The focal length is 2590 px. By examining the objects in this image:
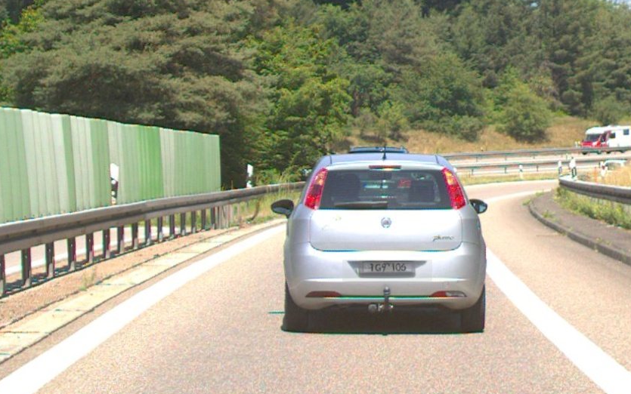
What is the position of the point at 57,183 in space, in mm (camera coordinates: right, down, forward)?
(-2865, -155, 28784)

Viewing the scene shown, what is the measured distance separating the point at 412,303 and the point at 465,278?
463 mm

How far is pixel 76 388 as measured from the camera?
1611cm

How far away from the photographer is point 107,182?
33.1 meters

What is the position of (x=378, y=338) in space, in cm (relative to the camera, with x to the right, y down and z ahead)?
(50, 112, 2056)

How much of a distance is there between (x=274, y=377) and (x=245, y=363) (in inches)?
43.9

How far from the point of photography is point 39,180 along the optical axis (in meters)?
27.4

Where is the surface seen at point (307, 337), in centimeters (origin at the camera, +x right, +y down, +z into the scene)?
(-6, 111, 2055)

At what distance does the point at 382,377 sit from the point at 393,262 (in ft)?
9.33

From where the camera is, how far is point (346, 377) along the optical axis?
56.1 feet

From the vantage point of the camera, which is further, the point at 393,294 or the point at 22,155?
the point at 22,155

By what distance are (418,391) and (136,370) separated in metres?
2.27

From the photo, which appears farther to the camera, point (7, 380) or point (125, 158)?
point (125, 158)

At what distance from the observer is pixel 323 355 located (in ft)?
62.6

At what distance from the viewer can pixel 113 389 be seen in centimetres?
1614

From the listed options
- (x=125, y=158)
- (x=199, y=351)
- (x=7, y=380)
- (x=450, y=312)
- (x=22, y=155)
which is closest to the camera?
(x=7, y=380)

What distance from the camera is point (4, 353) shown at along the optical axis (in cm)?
1878

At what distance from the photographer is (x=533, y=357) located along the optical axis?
61.8 feet

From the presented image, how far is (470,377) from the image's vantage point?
1717 cm

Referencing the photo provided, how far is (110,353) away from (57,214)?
9.59 m

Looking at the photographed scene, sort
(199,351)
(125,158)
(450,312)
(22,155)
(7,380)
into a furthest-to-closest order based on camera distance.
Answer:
(125,158), (22,155), (450,312), (199,351), (7,380)

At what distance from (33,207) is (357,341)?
7560 mm

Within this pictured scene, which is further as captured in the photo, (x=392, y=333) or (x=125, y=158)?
(x=125, y=158)
